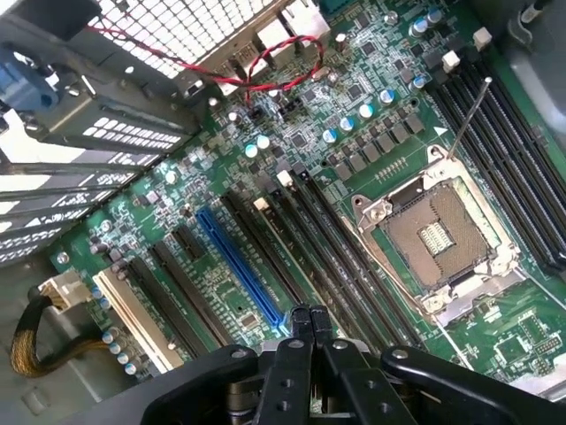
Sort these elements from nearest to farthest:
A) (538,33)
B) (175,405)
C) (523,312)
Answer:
(175,405) → (538,33) → (523,312)

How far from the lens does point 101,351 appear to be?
0.246 m

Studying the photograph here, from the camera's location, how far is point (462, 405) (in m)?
0.085

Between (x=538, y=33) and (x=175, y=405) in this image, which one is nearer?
(x=175, y=405)

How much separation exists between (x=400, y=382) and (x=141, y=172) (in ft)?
0.658

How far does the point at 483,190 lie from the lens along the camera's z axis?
0.713ft

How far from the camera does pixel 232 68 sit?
0.206 m

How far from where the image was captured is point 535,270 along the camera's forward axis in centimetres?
21.9

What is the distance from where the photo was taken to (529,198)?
0.693 feet

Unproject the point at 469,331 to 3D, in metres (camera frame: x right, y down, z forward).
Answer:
(0.124, 0.076, 0.229)

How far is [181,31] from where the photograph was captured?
0.501 ft

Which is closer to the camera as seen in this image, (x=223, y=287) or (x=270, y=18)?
(x=270, y=18)

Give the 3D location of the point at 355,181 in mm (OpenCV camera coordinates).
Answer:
(46, -22, 223)

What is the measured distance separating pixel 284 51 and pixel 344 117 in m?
0.054

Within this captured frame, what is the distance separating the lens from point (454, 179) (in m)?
0.216

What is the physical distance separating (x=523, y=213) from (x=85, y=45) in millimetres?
247

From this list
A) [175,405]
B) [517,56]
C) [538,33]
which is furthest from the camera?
[517,56]

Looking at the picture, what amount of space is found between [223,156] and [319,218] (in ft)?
0.246

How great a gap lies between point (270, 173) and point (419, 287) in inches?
4.82

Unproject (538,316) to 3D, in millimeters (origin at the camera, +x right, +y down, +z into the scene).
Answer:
(166, 65, 223)

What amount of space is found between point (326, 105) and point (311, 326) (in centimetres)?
14.1

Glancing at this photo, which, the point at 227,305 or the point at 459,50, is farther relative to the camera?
the point at 227,305

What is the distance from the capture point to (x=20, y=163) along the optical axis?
0.131 m
